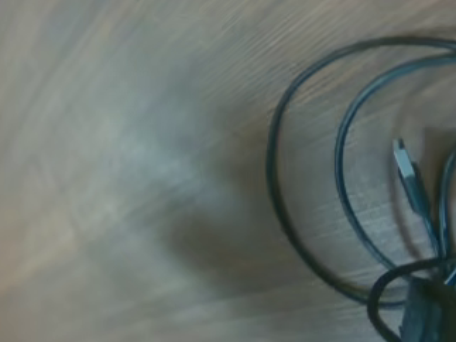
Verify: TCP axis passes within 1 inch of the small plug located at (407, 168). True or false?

False

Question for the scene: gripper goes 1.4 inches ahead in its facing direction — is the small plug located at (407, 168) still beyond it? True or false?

True

